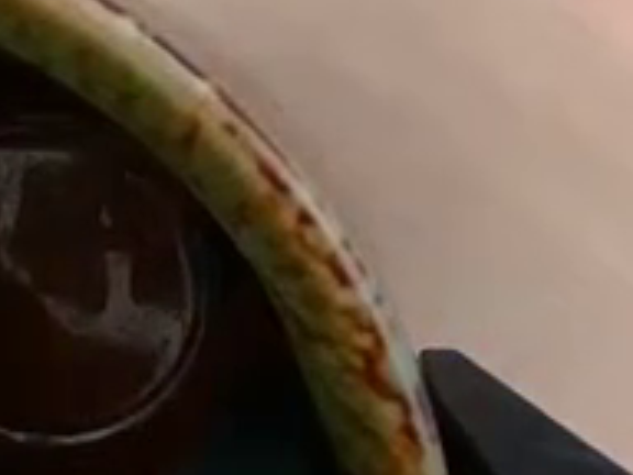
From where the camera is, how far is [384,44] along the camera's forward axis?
322 millimetres

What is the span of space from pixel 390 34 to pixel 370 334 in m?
0.26

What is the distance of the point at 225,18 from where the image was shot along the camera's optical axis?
0.32 m

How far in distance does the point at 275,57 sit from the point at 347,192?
0.05m

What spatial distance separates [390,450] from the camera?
7.7 centimetres

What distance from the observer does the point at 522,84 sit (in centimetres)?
32.2

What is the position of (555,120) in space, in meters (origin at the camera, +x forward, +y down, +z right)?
(0.324, -0.035, 0.071)

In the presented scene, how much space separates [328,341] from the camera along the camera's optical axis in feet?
0.25

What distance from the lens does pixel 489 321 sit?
0.34 m

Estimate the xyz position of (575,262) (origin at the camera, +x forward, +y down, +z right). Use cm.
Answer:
(33.3, 0.8, 7.9)

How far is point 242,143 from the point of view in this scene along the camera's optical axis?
0.07m

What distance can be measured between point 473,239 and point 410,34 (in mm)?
65

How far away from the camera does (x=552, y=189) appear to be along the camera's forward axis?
0.33m

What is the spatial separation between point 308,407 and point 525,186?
24.8 cm

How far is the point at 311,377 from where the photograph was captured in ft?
0.26

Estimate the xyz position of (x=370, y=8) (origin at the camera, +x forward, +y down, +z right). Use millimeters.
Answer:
(320, -68, 16)
